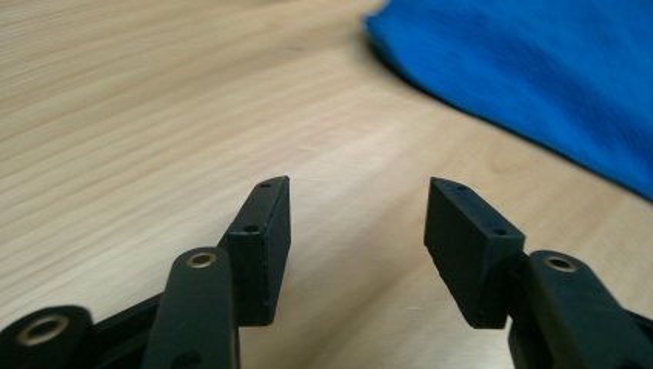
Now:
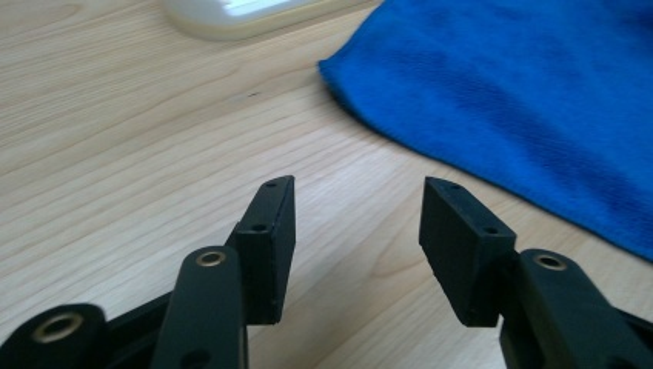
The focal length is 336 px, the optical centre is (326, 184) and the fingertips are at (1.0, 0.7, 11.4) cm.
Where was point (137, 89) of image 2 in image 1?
[184, 39]
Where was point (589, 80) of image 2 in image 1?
[624, 42]
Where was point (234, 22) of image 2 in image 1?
out of view
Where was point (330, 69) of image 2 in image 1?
[377, 27]
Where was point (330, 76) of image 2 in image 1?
[377, 33]
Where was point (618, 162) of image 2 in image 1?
out of view
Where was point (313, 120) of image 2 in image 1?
[356, 74]
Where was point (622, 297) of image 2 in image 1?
out of view
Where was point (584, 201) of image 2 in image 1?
[622, 164]
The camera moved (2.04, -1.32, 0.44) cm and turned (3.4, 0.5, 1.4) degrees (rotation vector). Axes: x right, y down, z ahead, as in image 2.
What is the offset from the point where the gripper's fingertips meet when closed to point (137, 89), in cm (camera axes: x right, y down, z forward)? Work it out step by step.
Same point in image 1: (184, 39)
Lens distortion: small
Without the rotation = (184, 39) rotated by (-3.4, -0.5, -1.4) degrees = (181, 65)
Parallax in x = 181 − 137 = 44 px
Pixels from centre = 181 − 326 = -145 px
Depth = (focal length × move right − pixels from centre × move ahead) / parallax = (336 × 2.04 − (-145) × 0.44) / 44 = (685.44 − (-63.8)) / 44 = 749.24 / 44 = 17.0 cm
Right of the camera ≈ -9.7 cm
Down from the camera ≈ -4.9 cm
From the fingertips = (right, down, depth) − fingertips = (-9.7, -4.9, 17.0) − (1.0, 0.7, 11.4) = (-10.7, -5.6, 5.6) cm
Between the fingers? no
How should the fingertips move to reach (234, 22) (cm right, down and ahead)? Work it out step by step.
Same point in image 1: out of view, so can't triangulate
Depth ≈ 18.6 cm
Right of the camera = (x − centre x) × depth / focal length = (234 − 326) × 18.6 / 336 = -5.1 cm
Down from the camera = (y − centre y) × depth / focal length = (22 − 184) × 18.6 / 336 = -9.0 cm
From the fingertips = (right, down, depth) − fingertips = (-5.1, -9.0, 18.6) − (1.0, 0.7, 11.4) = (-6.1, -9.7, 7.2) cm
Between the fingers? no
